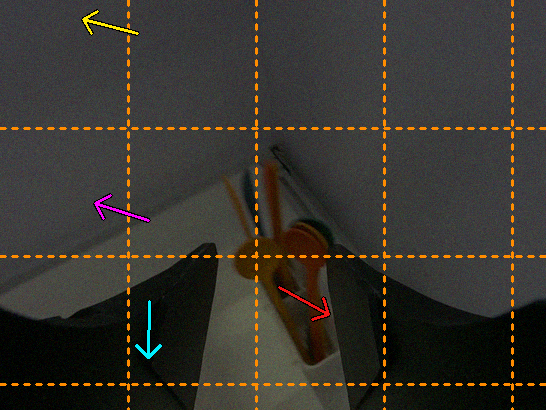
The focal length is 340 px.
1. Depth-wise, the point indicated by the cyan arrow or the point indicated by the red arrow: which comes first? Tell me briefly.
The point indicated by the cyan arrow is closest.
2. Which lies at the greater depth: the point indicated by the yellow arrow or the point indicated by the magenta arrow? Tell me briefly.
The point indicated by the magenta arrow is further away.
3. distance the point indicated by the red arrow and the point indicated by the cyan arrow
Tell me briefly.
About 24.4 cm, straight-line.
